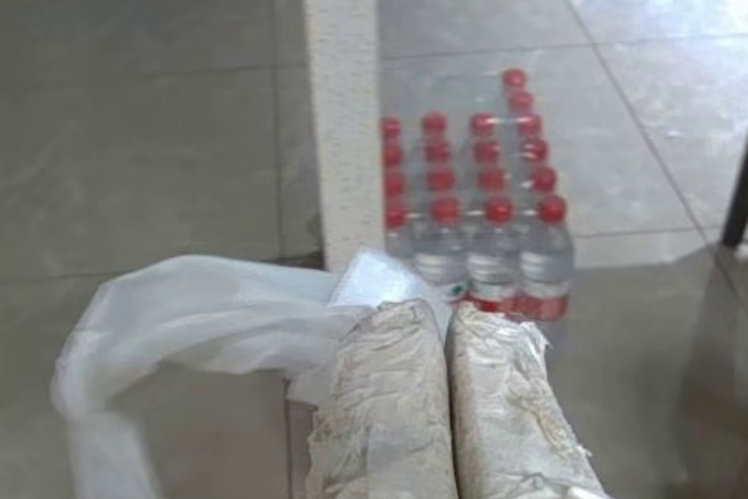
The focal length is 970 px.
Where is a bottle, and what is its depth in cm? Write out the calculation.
Location: (549, 242)
Opposite edges: (544, 321), (548, 196)
Size in pixels = sqrt((548 - 544)^2 + (321 - 196)^2) = 125 px
Physical size: about 15.0 cm
Distance = focal length * physical size / size in pixels = 970 * 15.0 / 125 = 116.4 cm
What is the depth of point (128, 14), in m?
2.02
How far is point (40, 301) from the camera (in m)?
1.34
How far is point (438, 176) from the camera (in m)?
1.16
